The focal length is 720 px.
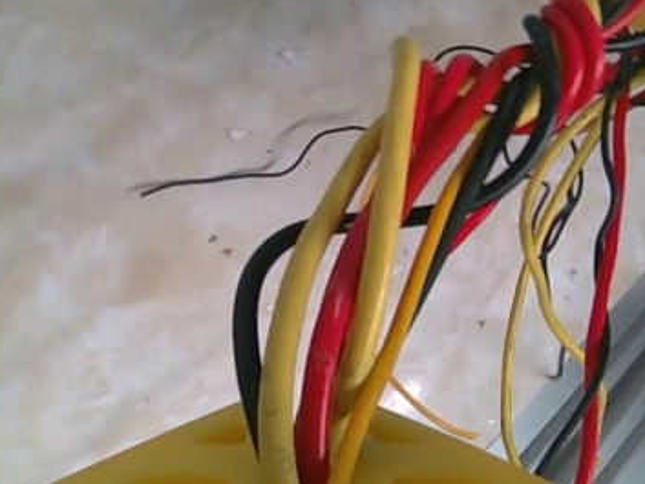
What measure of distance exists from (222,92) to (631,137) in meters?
0.267

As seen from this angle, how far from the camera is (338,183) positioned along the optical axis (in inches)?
3.00

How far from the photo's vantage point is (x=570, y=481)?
38.3 centimetres

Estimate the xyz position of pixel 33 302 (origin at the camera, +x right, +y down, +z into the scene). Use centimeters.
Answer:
(-11.3, 2.3, 28.1)

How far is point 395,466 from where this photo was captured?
7.5 cm

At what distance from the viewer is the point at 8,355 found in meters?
0.274

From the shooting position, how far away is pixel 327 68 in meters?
0.358

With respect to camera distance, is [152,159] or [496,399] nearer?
[152,159]

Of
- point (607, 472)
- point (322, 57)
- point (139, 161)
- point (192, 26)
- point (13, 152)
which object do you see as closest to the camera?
point (13, 152)

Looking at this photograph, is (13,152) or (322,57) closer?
(13,152)

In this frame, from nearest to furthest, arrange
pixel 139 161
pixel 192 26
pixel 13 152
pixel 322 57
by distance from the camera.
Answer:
pixel 13 152, pixel 139 161, pixel 192 26, pixel 322 57

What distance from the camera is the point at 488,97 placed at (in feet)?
0.302

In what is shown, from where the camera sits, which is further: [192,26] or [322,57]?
[322,57]

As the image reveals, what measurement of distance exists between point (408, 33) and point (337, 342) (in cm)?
34.0

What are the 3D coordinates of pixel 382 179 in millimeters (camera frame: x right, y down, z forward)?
(6, -7, 74)

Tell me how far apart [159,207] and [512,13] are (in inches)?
9.75

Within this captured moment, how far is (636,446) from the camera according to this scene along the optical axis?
41.0 centimetres

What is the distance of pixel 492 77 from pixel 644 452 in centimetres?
38.0

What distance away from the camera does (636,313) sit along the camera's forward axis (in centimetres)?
42.7

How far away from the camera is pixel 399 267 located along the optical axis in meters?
0.361

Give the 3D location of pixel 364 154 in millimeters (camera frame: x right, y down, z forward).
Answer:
(5, -10, 78)

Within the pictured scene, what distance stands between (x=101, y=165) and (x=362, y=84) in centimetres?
14.0
